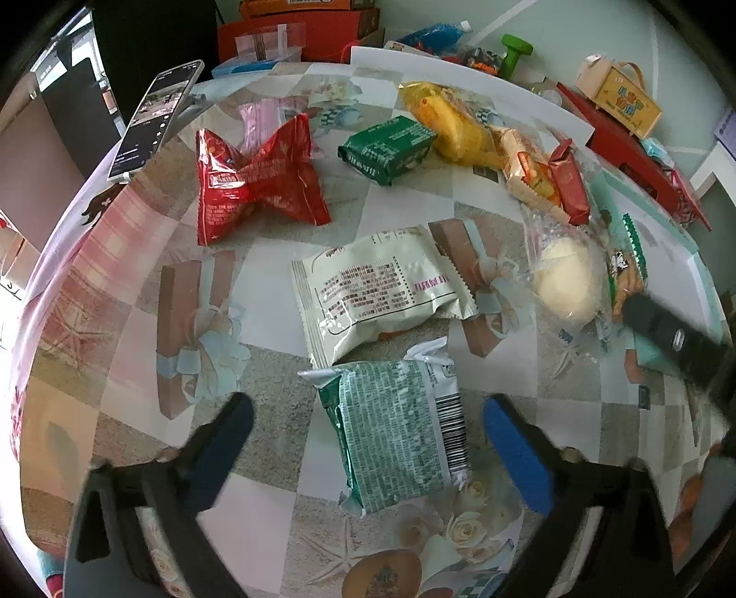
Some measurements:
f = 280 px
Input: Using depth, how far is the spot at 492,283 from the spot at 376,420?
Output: 0.113 meters.
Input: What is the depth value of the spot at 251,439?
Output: 0.118 meters.
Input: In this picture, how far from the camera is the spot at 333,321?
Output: 0.133 meters.
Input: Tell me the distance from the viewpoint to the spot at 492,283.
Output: 0.163 meters.
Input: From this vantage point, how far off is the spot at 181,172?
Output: 0.161 meters.
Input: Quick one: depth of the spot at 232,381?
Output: 0.128 meters.
